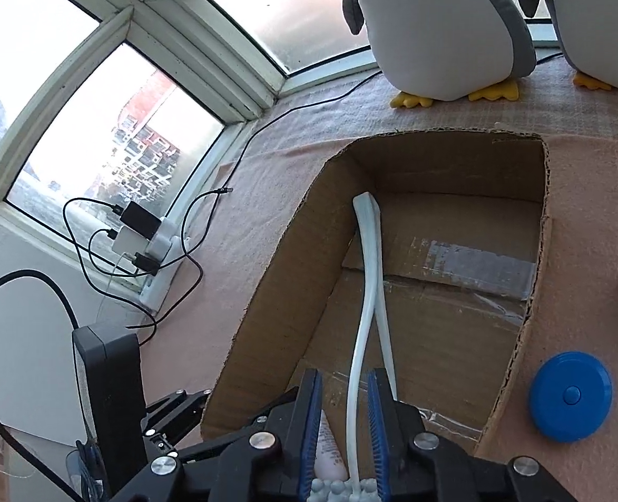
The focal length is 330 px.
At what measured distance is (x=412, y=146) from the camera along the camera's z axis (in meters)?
0.220

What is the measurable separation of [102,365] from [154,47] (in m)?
0.599

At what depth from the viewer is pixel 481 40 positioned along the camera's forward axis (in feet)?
0.741

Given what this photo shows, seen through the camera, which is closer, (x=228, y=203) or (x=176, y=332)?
(x=176, y=332)

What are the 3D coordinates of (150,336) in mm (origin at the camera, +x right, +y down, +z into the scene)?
(-250, 123, 452)

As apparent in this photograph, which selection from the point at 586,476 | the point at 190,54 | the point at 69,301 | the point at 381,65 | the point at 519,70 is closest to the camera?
the point at 586,476

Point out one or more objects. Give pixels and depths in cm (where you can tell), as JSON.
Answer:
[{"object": "blue round case", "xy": [570, 397], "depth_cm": 11.2}, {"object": "massager", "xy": [369, 297]}, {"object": "white tube", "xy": [329, 450], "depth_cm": 17.6}]

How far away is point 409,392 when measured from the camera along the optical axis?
0.180m

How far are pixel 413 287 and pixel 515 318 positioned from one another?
0.075 metres

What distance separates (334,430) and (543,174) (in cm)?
21.7

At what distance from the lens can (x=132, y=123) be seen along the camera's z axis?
507 mm

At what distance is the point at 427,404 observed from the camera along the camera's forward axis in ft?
0.552

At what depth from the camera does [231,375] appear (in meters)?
0.215

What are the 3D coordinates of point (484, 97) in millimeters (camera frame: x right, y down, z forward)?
(172, -165, 273)

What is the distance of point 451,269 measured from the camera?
0.666 ft

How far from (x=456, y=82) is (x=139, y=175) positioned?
1.710 ft

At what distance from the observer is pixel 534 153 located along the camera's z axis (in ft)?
0.500

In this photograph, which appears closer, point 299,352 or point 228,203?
point 299,352
